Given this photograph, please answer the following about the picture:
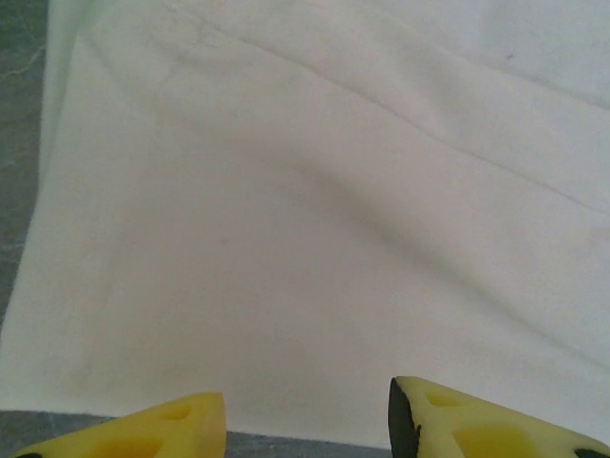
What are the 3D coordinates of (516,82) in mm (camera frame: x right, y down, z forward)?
(55, -38, 116)

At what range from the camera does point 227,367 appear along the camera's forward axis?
0.12 meters

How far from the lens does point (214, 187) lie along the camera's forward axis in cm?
11.5

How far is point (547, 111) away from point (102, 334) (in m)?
0.13

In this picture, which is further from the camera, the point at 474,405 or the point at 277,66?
the point at 277,66

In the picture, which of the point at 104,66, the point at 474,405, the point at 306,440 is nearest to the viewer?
the point at 474,405

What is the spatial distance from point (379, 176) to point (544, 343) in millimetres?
71

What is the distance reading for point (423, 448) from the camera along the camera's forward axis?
0.219ft

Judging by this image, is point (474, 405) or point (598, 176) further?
point (598, 176)

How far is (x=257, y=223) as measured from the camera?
118 millimetres

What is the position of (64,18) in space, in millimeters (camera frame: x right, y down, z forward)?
(-57, -50, 105)

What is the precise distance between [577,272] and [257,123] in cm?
9.9

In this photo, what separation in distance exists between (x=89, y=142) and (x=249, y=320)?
0.202 ft

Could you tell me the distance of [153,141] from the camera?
11.2 cm

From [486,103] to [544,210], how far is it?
34 mm

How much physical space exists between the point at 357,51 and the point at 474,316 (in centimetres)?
7.9

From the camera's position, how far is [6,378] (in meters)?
0.12

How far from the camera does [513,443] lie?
0.07 metres

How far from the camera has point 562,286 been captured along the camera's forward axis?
0.420ft

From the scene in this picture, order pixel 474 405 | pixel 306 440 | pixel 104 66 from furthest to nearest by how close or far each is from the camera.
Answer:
1. pixel 306 440
2. pixel 104 66
3. pixel 474 405

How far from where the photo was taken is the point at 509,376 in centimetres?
13.2

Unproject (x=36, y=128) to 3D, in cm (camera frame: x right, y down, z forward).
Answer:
(-6.6, -2.5, 10.9)

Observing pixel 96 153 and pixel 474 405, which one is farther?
pixel 96 153
